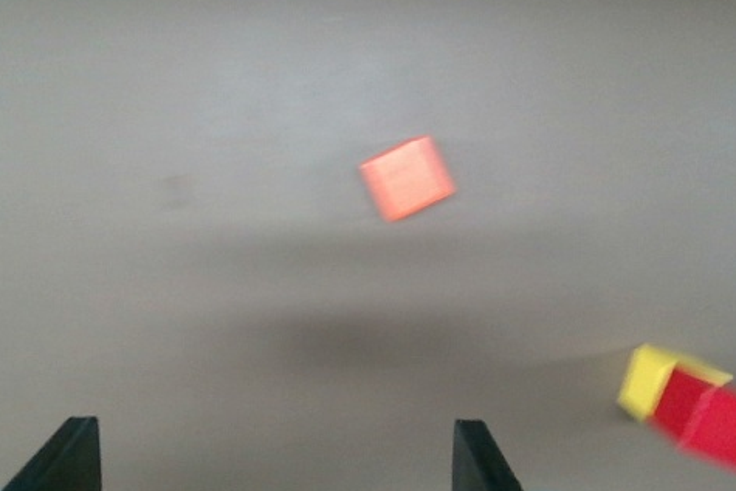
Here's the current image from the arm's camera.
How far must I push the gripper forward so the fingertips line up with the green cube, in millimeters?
Not in the image.

Tell me if the tape at x=419, y=250 is further right than the fingers.
Not visible.

Give a pixel on a red block, and its distance along the optical axis in millimeters.
x=724, y=426, 413 millimeters

